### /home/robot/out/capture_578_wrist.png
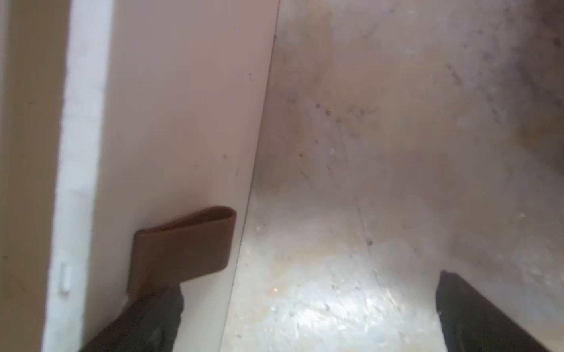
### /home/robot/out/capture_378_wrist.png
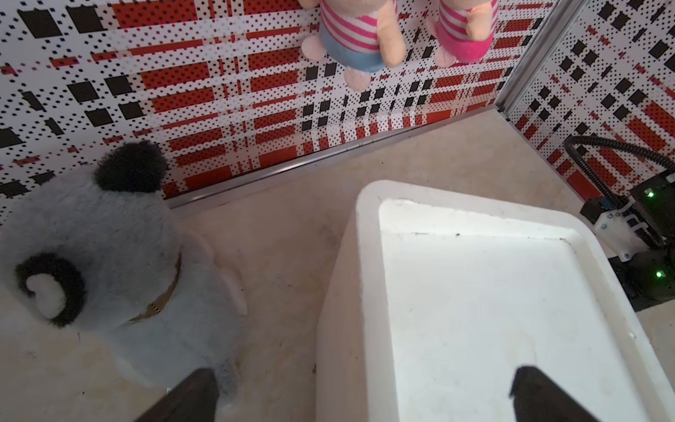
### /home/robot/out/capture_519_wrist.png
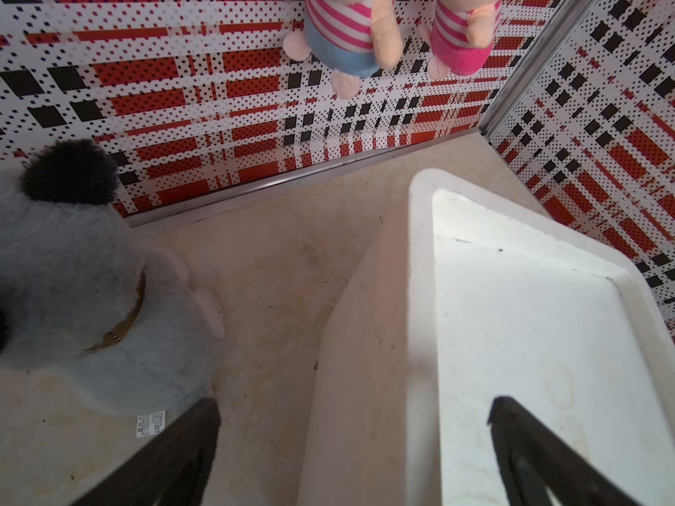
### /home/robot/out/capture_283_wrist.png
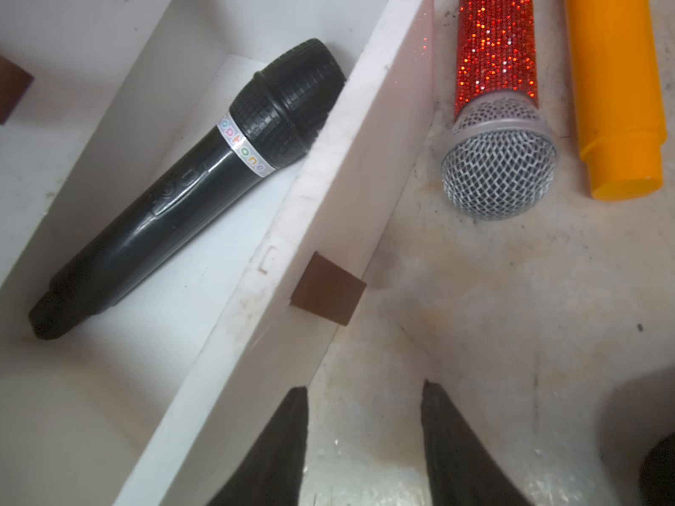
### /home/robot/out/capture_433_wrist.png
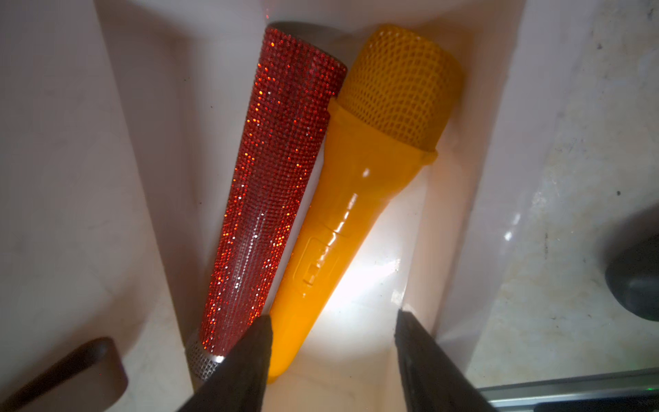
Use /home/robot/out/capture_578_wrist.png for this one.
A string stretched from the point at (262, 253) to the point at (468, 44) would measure 5.0 in.
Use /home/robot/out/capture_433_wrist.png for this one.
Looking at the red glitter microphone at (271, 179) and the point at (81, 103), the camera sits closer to the point at (81, 103).
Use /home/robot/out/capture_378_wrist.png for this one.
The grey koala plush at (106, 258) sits 8.9 in from the camera.
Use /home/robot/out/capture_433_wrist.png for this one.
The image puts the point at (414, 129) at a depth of 3.3 in.
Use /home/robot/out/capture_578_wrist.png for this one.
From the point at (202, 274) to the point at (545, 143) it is 5.2 in.
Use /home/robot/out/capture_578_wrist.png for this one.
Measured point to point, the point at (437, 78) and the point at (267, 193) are 3.6 in apart.
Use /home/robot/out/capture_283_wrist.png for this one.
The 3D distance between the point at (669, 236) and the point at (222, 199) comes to 9.3 in.
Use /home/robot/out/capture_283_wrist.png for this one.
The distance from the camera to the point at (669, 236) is 4.8 in.
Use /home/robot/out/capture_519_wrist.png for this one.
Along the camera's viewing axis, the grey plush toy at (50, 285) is 6.7 in out.
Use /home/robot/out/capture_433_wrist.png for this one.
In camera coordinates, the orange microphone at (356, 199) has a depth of 4.1 in.
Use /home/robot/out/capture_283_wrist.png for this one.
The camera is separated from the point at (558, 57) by 6.3 in.
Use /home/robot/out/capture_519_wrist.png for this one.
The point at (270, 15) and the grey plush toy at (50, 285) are 11.9 in apart.
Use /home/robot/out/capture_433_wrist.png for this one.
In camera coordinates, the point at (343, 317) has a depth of 7.3 in.
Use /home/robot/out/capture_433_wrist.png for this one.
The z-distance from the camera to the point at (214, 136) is 5.5 in.
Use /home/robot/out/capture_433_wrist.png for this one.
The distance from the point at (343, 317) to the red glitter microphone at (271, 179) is 5.0 in.
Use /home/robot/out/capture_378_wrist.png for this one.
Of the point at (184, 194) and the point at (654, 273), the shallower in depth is the point at (654, 273).
